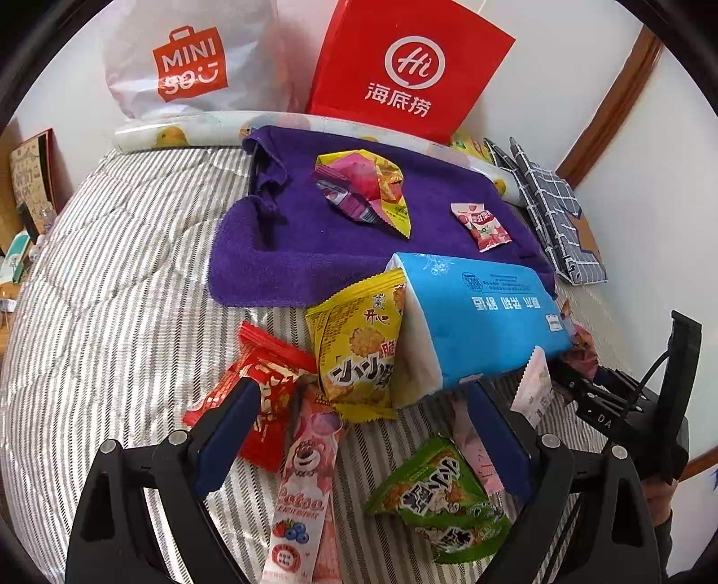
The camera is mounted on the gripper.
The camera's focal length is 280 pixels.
Camera distance of the yellow cracker bag at pixel (x=359, y=351)?
A) 14 centimetres B) 39 centimetres C) 23 centimetres
A) 14 centimetres
I'd like the distance from the camera to the small pink-white candy packet at pixel (x=483, y=225).
A) 47 centimetres B) 74 centimetres C) 30 centimetres D) 20 centimetres
C) 30 centimetres
what depth is point (x=150, y=167) at
A) 34 centimetres B) 21 centimetres C) 56 centimetres D) 90 centimetres
B) 21 centimetres
Estimate the real-world distance between the pink bear-print stick at pixel (x=305, y=476) and the yellow cracker bag at pixel (x=359, y=351).
A) 13 centimetres B) 25 centimetres C) 3 centimetres D) 7 centimetres
D) 7 centimetres
Between the pink bear-print stick at pixel (x=305, y=476) and the crumpled yellow-pink wrapper at pixel (x=364, y=189), which is nearer the lens?
A) the crumpled yellow-pink wrapper B) the pink bear-print stick
B) the pink bear-print stick
What's the camera's distance to the purple towel at pixel (x=278, y=256)?
A) 27 centimetres B) 47 centimetres C) 16 centimetres
C) 16 centimetres
Based on this photo, what's the distance between the green bag at pixel (x=440, y=499) and the crumpled yellow-pink wrapper at pixel (x=364, y=189)?
A) 22 centimetres B) 220 centimetres C) 48 centimetres D) 102 centimetres
A) 22 centimetres
